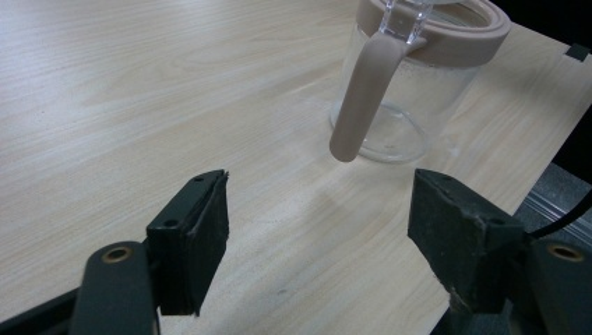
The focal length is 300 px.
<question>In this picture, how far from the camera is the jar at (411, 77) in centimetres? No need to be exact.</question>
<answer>approx. 16 cm</answer>
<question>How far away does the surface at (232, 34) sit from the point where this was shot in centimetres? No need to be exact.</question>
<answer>approx. 31 cm</answer>
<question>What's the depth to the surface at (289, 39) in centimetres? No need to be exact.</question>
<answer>approx. 32 cm</answer>
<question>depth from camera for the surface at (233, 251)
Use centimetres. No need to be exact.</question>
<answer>approx. 16 cm</answer>
